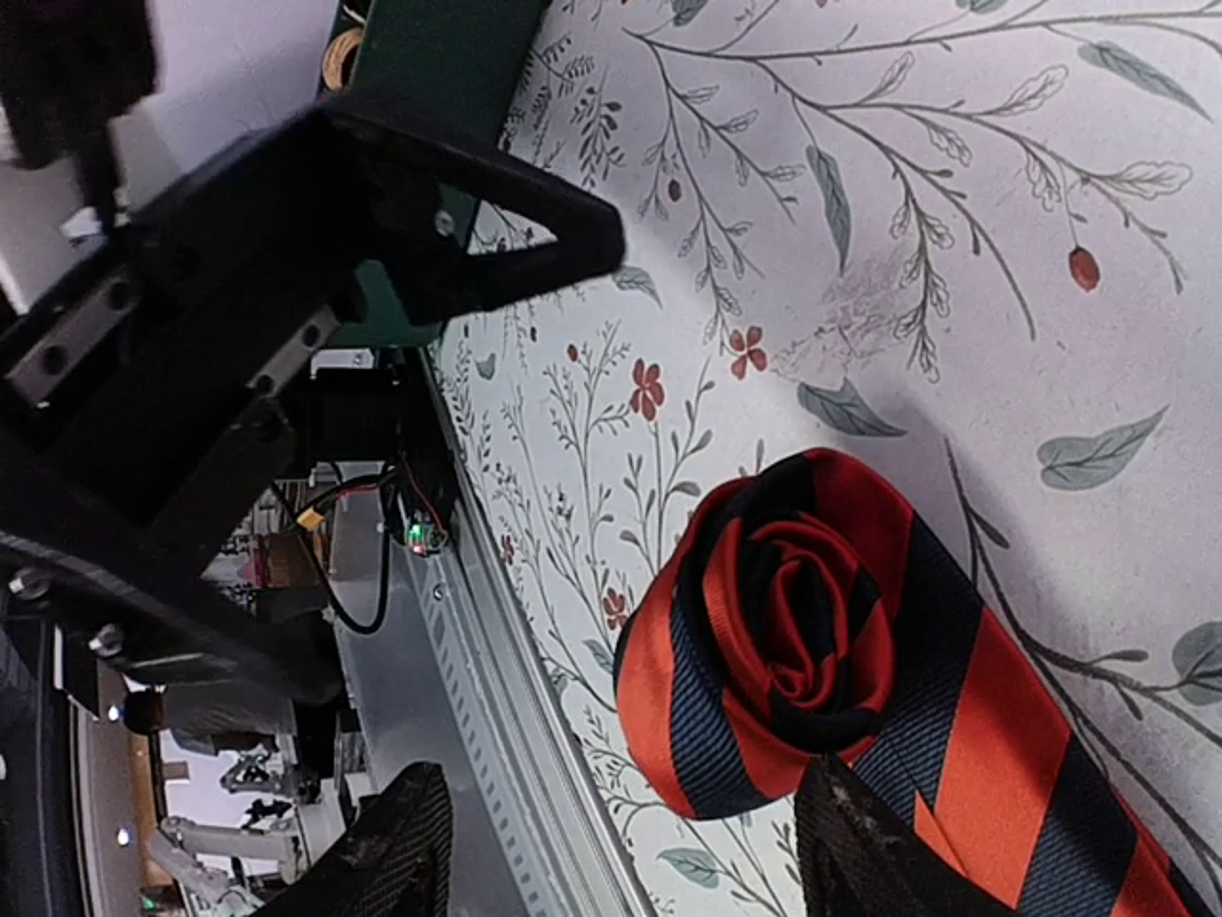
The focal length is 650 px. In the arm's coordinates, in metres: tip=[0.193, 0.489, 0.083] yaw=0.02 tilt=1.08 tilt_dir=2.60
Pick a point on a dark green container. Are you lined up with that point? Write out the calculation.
Dark green container: at (451, 52)
Going straight down, the gripper lands at: (720, 755)
Error right in the image ≈ -0.173 m
Error up in the image ≈ 0.255 m
Image right, in the arm's axes = (cos(yaw), sin(yaw)) = (cos(0.02), sin(0.02)) = (1.000, 0.020)
Image up, in the arm's axes = (-sin(yaw), cos(yaw)) = (-0.020, 1.000)
Move = error right * image right + error up * image up = -0.173 * (1.000, 0.020) + 0.255 * (-0.020, 1.000) = (-0.178, 0.252) m
New position = tip + move = (0.193, 0.489) + (-0.178, 0.252) = (0.015, 0.741) m
Distance to move = sqrt((-0.178)^2 + 0.252^2) = 0.309 m
Lined up (within 0.02 m)? 0.309 >= 0.02, so no
